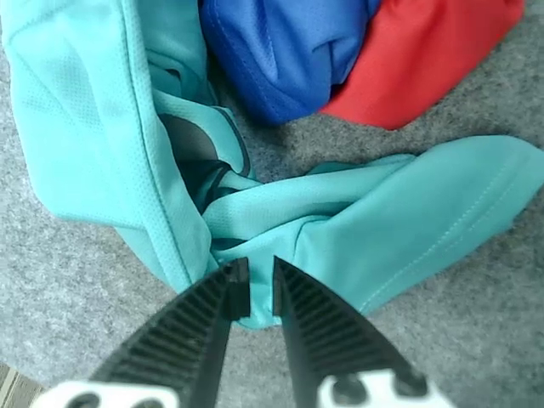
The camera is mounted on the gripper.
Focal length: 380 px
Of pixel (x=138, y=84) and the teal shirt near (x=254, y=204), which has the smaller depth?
Pixel (x=138, y=84) is closer to the camera.

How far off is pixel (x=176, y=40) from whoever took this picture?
5.9 in from the camera.

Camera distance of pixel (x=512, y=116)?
Roughly 6.9 in from the viewpoint.

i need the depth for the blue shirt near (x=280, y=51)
It's 5.5 in away.

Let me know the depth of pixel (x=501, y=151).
That's 6.1 in.

